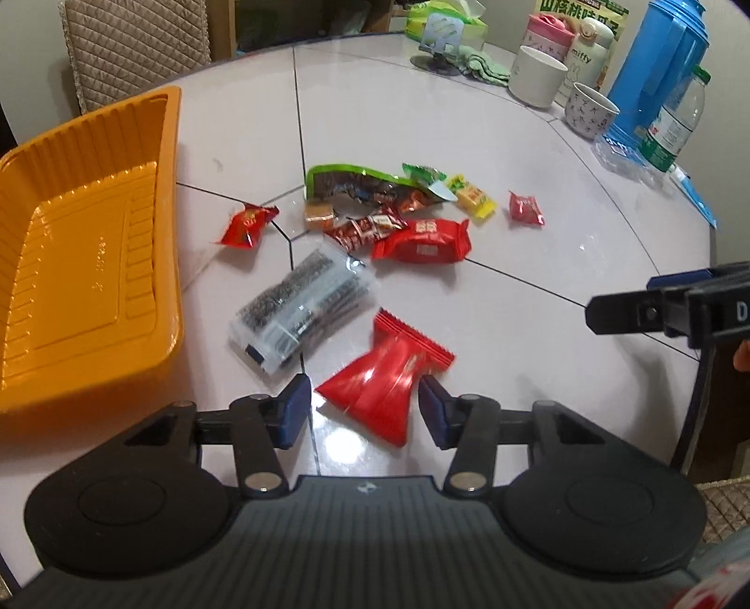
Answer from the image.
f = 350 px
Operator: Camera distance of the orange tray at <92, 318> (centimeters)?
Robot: 18.6 cm
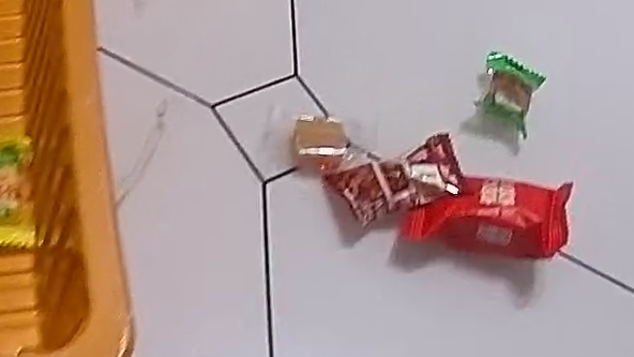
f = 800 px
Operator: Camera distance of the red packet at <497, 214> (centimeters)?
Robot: 31.0 cm
